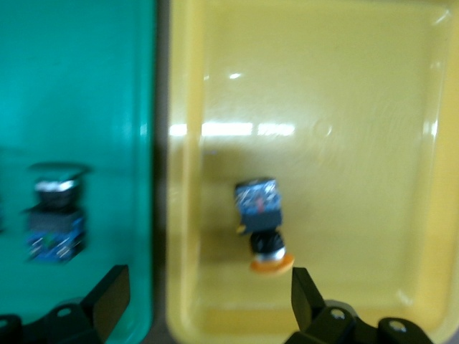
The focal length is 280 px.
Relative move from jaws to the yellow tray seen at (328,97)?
right 9.9 cm, up 11.7 cm, forward 9.7 cm
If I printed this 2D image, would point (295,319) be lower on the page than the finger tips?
yes
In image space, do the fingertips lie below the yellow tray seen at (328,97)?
yes
